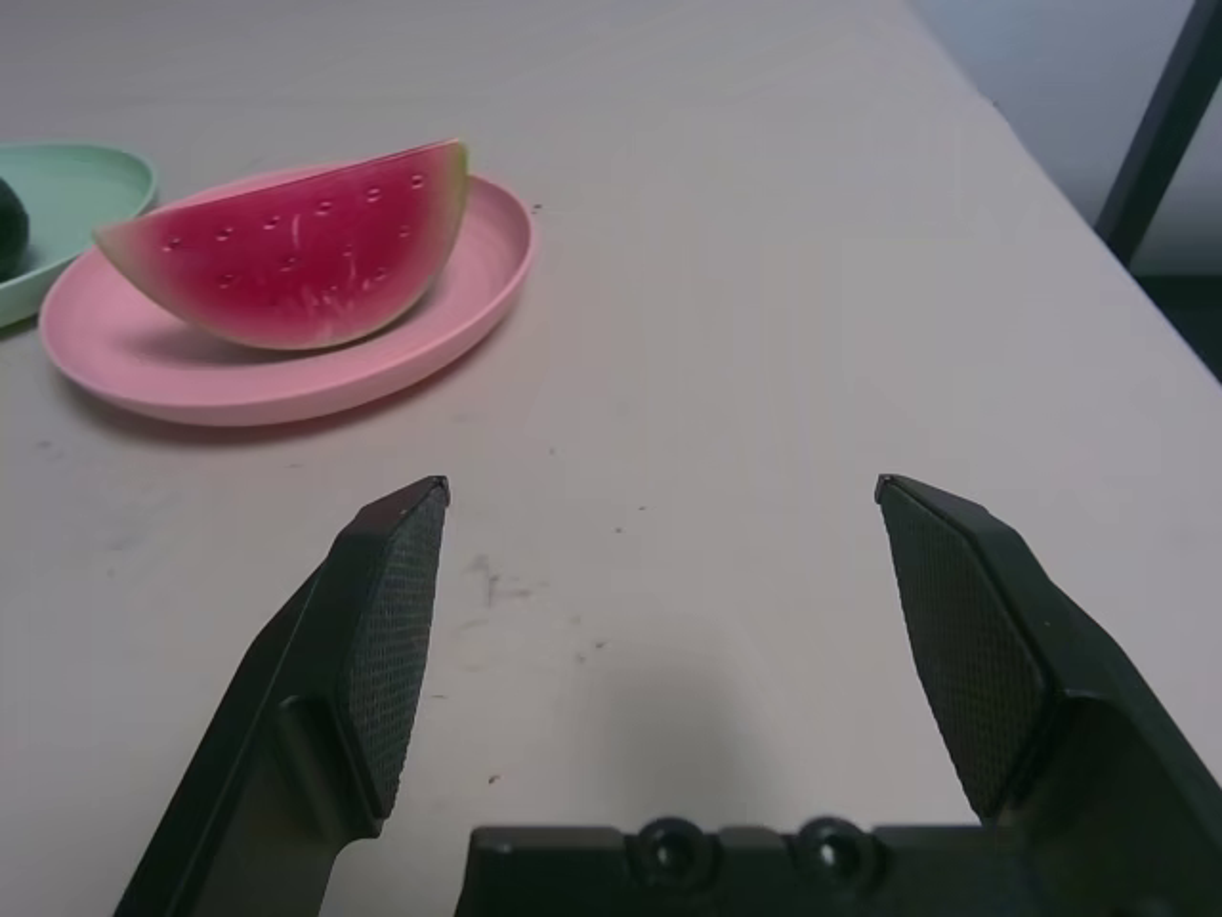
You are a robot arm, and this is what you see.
longest side of the watermelon wedge	4 inches
estimated width of the watermelon wedge	2 inches
which farther the pink plate at x=107, y=339 vs the pale mint green plate at x=73, y=190	The pale mint green plate
